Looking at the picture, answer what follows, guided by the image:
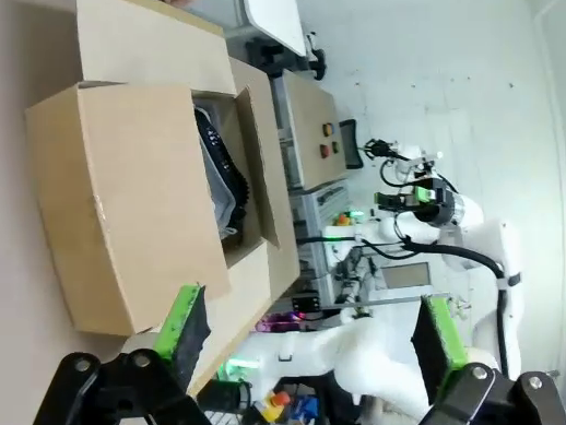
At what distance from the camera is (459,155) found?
299.6 cm

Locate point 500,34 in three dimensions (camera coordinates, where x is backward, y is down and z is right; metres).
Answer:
(-2.711, -1.469, 1.803)

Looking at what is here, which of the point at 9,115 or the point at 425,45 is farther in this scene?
the point at 425,45

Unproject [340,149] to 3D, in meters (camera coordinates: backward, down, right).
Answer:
(-2.623, -0.425, 0.385)

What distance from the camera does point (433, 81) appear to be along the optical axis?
2968mm

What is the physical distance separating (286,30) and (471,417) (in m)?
1.468

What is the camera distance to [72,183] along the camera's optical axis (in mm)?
358

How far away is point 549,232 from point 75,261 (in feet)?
11.388

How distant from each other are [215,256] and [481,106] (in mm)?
3042

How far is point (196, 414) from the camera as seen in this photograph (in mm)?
85

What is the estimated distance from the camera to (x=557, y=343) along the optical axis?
2.932 metres

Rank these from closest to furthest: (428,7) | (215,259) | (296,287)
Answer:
(215,259) < (296,287) < (428,7)

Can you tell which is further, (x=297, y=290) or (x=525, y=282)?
(x=525, y=282)

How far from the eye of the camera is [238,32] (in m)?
1.320

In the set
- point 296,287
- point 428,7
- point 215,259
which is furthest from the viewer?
point 428,7

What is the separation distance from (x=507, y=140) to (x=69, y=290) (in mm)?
3273

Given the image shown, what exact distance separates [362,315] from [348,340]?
1236 mm

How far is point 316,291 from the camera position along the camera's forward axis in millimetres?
1987

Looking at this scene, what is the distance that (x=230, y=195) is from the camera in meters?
0.576

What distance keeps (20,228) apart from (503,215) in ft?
10.947

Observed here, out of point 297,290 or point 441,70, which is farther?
point 441,70

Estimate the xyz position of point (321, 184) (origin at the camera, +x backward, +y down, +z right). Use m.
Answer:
(-2.127, -0.153, 0.209)

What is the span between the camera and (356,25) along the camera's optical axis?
10.080 ft
